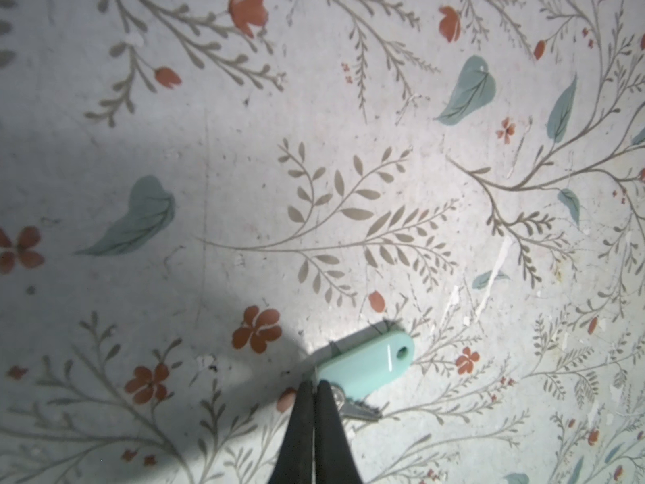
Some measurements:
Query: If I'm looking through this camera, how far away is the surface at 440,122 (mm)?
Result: 112
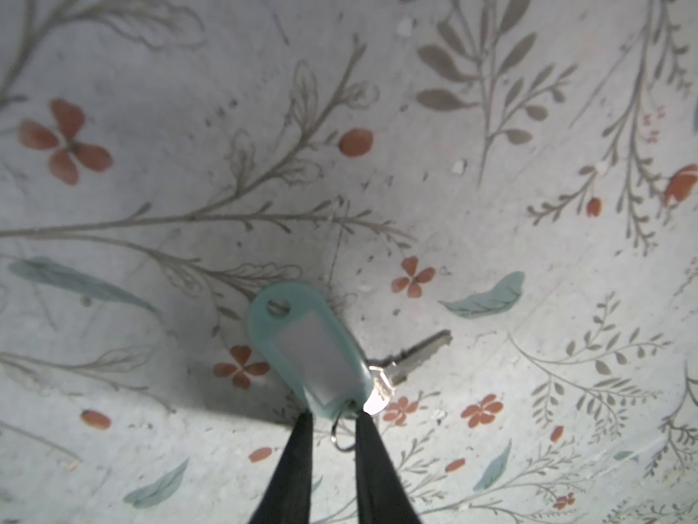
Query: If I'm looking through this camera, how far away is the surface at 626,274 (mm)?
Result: 107
